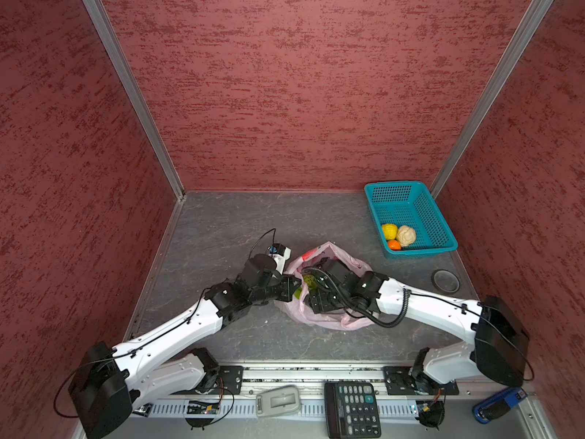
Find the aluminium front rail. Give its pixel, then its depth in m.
(310, 379), 0.768 m
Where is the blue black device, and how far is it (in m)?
(501, 401), 0.694 m
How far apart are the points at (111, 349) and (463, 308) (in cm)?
59.6
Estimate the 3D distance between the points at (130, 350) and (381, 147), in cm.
102.9
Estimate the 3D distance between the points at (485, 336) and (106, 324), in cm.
94.5
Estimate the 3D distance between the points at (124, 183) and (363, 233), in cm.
89.6
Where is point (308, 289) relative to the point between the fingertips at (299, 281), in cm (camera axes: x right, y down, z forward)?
2.3, 1.5, -3.8
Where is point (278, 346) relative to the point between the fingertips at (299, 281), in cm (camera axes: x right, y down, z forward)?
-6.3, 21.2, 4.1
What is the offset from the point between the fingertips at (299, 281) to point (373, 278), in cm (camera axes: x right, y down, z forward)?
16.4, -4.9, -17.7
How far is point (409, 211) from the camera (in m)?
1.170
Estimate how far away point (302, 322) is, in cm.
73.5
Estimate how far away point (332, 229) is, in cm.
111.3
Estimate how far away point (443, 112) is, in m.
0.975
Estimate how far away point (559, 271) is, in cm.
67.6
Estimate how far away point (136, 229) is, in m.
0.944
